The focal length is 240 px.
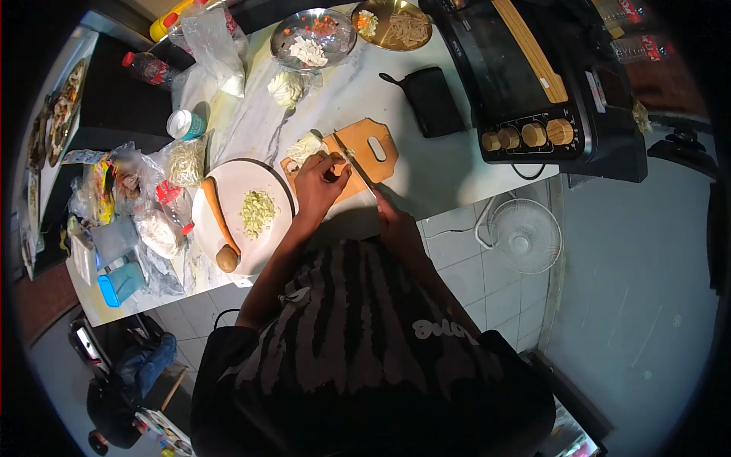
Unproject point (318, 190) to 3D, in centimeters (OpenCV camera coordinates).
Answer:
(-9.0, -8.1, 41.4)

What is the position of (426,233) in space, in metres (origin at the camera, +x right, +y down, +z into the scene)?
(0.378, -0.014, 1.518)

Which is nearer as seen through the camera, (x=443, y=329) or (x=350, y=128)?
(x=443, y=329)

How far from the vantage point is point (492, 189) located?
1.756 ft

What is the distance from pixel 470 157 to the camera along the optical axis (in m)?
0.503

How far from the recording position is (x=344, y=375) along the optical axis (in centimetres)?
18.3

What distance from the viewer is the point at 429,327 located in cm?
24.6

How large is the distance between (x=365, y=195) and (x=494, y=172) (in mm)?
339

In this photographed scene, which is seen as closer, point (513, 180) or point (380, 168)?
point (380, 168)

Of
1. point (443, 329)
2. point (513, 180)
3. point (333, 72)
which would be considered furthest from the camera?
point (513, 180)

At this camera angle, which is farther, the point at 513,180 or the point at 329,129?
the point at 513,180

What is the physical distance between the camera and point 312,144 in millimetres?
432

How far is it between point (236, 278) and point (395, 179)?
44.6cm

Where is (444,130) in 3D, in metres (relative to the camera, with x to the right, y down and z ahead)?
(0.169, -0.236, 0.469)

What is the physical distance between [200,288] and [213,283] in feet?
0.176

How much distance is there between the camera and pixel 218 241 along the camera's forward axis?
0.465m

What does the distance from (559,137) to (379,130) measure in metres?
0.350

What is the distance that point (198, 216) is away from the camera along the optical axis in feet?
1.448

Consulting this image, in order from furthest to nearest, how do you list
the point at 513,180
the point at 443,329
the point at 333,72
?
the point at 513,180 → the point at 333,72 → the point at 443,329

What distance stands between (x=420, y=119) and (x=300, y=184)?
0.291 metres

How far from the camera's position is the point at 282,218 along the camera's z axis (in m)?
0.474

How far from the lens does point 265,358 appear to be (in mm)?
195

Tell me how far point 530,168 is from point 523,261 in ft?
2.817
